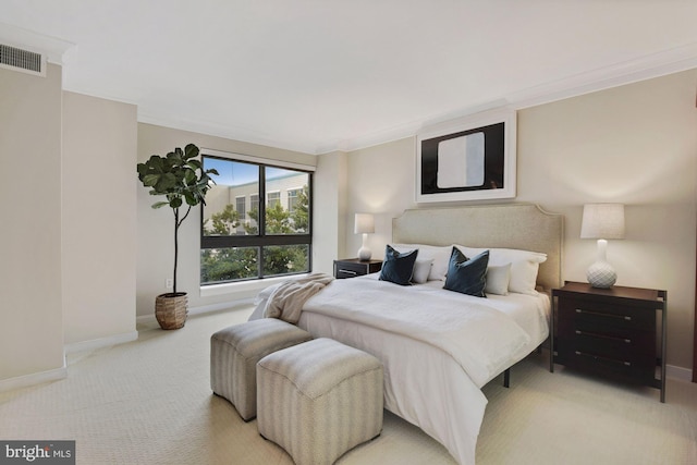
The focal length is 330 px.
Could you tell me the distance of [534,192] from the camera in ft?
11.3

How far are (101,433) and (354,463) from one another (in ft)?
4.94

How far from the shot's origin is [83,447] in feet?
5.98

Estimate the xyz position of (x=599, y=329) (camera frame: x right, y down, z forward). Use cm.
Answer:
(197, 76, 257)

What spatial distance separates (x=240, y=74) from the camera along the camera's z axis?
3020 millimetres

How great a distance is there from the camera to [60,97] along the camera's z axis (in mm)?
2672

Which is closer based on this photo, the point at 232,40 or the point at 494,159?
the point at 232,40

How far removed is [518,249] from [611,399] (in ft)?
4.77

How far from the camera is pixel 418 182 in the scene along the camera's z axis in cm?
445

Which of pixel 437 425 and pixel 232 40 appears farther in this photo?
pixel 232 40

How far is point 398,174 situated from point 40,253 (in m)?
3.99

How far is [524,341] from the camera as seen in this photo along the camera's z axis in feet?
7.57

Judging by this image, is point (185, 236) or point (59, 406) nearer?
point (59, 406)

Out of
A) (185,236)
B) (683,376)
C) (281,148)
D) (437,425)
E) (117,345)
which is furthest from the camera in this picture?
(281,148)

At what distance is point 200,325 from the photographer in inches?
160

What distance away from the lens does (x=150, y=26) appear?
7.57ft

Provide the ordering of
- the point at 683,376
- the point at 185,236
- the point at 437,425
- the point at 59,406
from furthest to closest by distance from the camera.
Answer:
the point at 185,236, the point at 683,376, the point at 59,406, the point at 437,425

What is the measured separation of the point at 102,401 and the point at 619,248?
433cm

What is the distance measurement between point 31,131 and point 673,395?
5269 mm

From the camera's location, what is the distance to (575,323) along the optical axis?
267 cm

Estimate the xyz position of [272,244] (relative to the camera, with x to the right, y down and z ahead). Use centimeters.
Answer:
(-124, 20, 538)

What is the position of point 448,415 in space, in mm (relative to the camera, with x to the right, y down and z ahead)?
(532, 977, 1748)

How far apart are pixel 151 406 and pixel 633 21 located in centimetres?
420
